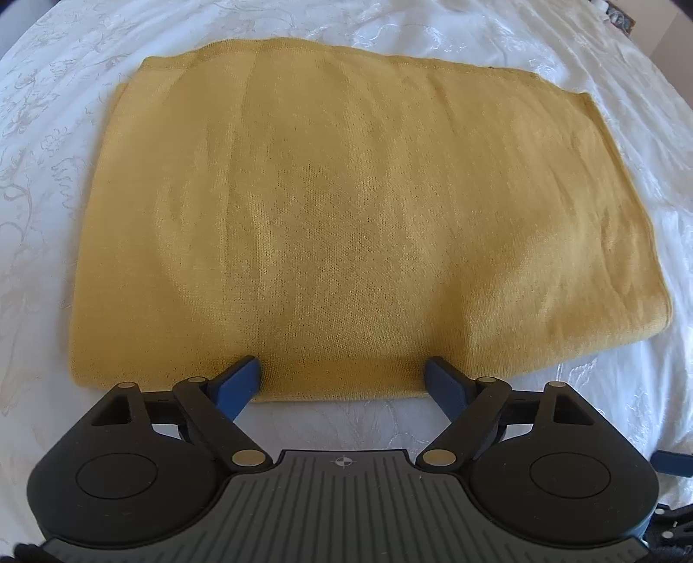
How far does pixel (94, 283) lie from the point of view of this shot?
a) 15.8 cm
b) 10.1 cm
a
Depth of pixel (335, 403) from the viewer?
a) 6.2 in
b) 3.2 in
a
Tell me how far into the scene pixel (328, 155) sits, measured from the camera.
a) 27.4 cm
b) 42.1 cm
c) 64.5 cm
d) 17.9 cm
d
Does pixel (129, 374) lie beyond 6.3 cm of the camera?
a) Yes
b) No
a
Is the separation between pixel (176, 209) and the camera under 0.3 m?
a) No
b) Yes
b
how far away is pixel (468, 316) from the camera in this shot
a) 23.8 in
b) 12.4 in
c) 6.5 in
c
